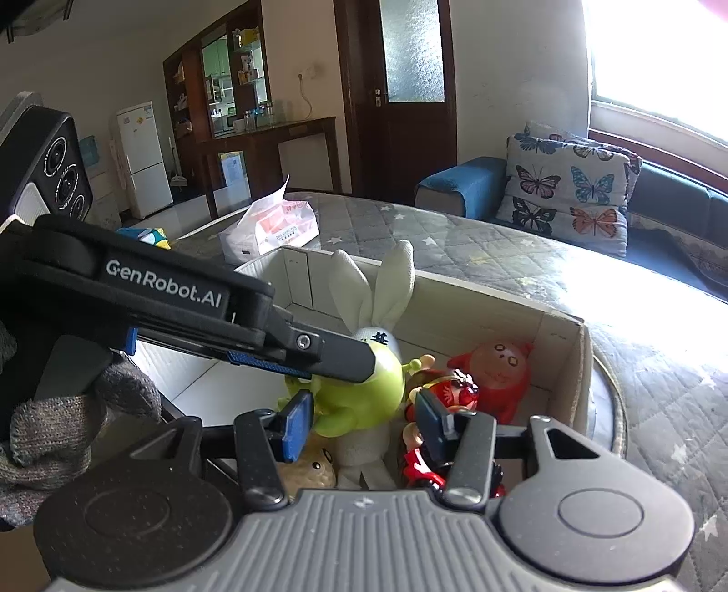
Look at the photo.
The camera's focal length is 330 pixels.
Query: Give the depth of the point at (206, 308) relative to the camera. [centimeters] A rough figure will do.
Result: Roughly 8 cm.
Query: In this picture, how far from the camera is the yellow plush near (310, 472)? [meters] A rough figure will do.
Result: Looks like 0.16 m.
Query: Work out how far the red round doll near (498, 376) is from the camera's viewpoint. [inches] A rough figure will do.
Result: Roughly 8 in from the viewpoint.
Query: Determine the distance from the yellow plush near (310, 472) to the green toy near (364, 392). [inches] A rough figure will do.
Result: Looks like 2 in.
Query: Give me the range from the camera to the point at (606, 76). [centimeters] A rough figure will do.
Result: 142 cm, roughly.
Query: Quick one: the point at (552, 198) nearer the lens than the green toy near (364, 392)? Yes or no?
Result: no
